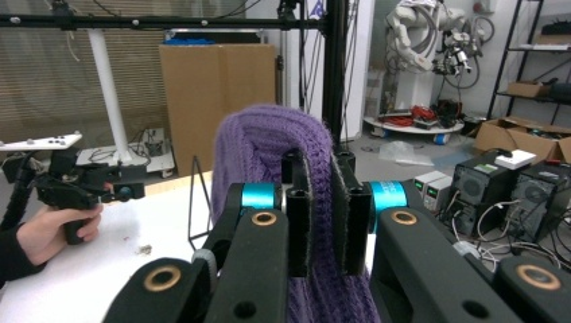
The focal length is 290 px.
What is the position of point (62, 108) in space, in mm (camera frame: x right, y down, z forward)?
(-1630, -384, 2120)

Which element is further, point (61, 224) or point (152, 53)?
point (152, 53)

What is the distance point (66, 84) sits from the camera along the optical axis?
207.9 centimetres

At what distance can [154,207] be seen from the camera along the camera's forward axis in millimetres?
561

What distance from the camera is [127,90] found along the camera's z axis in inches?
88.20

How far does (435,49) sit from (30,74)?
128.81 inches

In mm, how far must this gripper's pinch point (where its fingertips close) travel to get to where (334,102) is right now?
1443

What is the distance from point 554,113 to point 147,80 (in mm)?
3399

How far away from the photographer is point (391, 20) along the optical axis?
2598 millimetres

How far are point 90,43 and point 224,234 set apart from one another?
89.76 inches

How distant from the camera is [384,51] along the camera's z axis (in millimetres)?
2961

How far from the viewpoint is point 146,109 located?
2.342 m

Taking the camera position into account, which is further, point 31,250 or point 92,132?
point 92,132

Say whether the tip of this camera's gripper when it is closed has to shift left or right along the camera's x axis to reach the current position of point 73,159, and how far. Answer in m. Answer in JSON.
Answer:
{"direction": "left", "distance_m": 0.310}

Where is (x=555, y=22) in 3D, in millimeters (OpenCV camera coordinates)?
(2102, -1082, 2275)

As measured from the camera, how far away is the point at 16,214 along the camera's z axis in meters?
0.410

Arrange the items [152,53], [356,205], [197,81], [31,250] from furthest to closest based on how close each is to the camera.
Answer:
1. [152,53]
2. [197,81]
3. [31,250]
4. [356,205]

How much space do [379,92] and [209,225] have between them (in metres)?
2.783

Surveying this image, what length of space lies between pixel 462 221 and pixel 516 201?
25.4cm

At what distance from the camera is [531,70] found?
8.613 feet

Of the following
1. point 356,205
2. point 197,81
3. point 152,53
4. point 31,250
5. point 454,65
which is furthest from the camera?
point 454,65

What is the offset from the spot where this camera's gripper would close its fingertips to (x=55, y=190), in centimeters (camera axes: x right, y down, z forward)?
(-31.4, 3.3, 27.3)

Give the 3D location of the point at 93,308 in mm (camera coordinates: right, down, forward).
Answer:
(-235, 181, 354)

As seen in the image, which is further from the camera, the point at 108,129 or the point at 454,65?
the point at 454,65

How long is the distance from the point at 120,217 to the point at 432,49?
291.3cm

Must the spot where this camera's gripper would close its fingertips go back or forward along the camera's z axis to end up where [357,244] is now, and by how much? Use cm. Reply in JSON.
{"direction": "back", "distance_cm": 2.6}

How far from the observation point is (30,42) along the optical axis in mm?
1919
